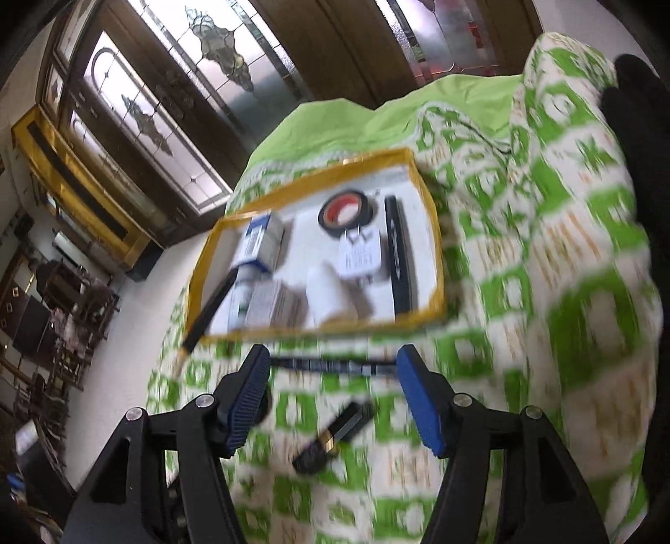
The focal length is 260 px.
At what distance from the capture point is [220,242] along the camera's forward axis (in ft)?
1.168

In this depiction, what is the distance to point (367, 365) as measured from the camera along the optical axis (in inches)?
6.97

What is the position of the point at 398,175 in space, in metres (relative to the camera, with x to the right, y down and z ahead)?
(0.072, -0.118, 0.266)

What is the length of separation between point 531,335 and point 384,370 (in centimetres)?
10.3

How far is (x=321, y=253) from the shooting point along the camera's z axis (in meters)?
0.279

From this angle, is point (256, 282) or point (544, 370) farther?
point (256, 282)

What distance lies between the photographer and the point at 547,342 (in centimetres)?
8.0

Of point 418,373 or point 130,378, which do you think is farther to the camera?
point 130,378

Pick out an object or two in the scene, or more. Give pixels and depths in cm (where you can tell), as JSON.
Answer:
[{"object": "shallow yellow-rimmed tray", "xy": [313, 329], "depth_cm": 18.6}, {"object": "red core", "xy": [346, 213]}, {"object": "black marker", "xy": [336, 365], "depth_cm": 18.8}, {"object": "black-and-gold tube", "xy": [336, 437], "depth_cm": 15.3}]

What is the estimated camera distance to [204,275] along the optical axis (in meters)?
0.324

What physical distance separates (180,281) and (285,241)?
5.641ft

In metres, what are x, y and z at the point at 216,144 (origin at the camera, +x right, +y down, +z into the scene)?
(-0.667, -0.776, 1.194)

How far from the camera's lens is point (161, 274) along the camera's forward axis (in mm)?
1995

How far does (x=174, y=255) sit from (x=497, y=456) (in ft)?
8.322

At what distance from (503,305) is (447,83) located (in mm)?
402

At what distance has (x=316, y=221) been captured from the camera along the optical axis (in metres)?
0.311

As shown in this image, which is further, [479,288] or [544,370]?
[479,288]

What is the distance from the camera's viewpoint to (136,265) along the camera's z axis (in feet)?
7.038
